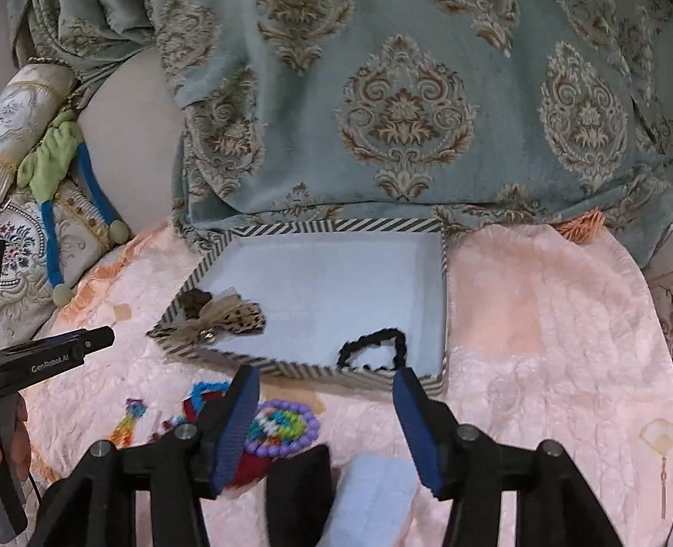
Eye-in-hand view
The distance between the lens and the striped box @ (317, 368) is 24.4 centimeters.
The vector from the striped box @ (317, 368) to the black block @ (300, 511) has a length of 12.0 centimeters.
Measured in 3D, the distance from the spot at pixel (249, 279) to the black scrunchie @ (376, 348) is 21.2 centimeters.
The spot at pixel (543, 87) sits 30.1 centimeters from the camera.
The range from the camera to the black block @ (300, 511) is 14.5 centimeters.
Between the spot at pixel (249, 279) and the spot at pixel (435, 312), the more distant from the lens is the spot at pixel (249, 279).
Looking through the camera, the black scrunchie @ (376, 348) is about 28.6 centimeters away.
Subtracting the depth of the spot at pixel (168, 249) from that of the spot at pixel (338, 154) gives -11.7 centimeters.
